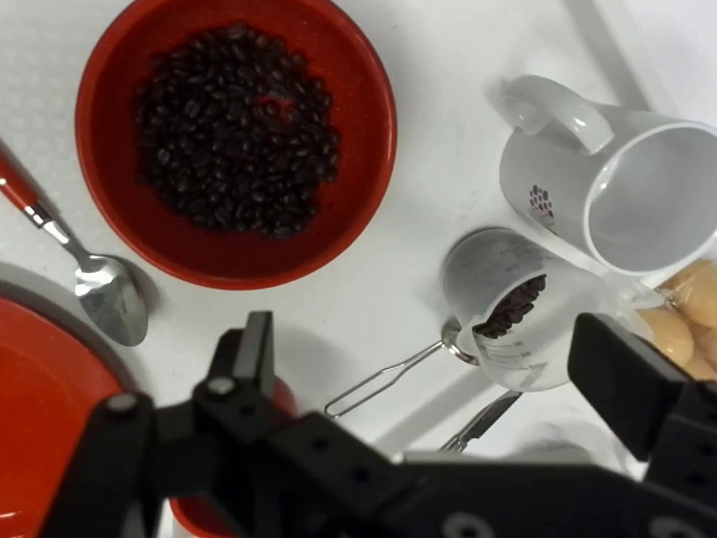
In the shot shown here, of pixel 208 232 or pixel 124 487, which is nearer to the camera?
pixel 124 487

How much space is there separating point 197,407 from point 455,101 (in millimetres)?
294

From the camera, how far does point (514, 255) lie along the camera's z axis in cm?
35.6

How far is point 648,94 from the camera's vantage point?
1.246 feet

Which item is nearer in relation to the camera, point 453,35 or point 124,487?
point 124,487

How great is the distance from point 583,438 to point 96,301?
1.320ft

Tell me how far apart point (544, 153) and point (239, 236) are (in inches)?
7.30

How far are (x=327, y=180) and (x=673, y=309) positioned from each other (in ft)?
0.845

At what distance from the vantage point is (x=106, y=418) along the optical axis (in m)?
0.098

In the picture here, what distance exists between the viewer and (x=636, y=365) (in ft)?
0.445

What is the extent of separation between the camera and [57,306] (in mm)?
352

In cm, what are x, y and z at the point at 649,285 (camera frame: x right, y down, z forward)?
(20.3, 1.2, 40.3)

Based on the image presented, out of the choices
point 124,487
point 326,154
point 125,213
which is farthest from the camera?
point 326,154

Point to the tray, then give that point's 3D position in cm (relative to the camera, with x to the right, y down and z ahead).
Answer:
(443, 150), at (5.5, -7.8, 36.4)

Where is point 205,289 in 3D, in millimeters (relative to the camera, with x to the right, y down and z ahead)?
(-105, 14, 366)

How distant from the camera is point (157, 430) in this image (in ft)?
0.330

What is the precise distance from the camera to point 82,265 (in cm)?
34.3

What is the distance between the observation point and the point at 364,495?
0.081 m
